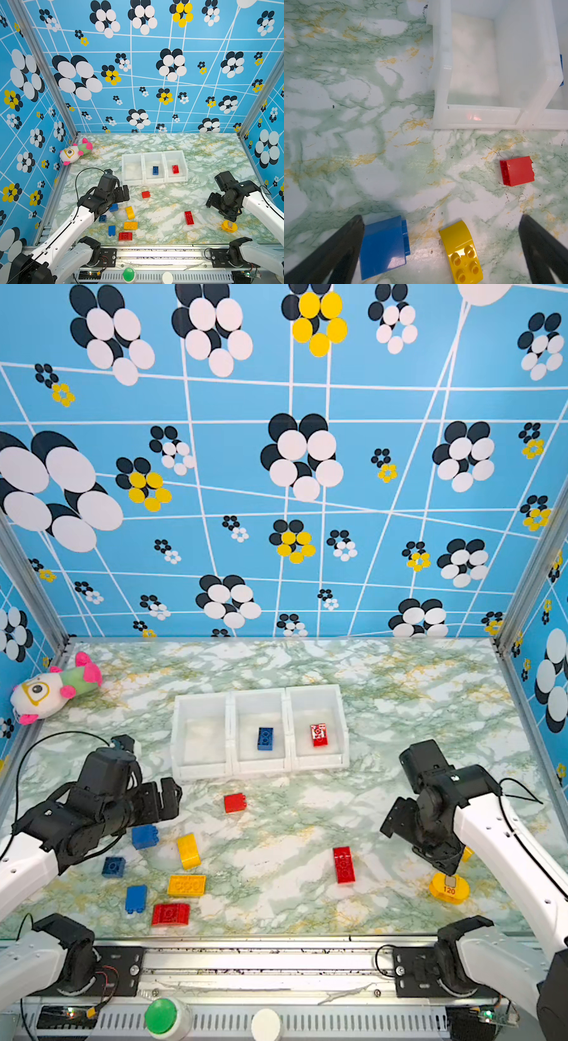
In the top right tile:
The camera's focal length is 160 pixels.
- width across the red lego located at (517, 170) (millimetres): 42
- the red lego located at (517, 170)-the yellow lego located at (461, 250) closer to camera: yellow lego
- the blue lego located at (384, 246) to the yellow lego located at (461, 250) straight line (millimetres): 84
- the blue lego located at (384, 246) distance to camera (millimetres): 146
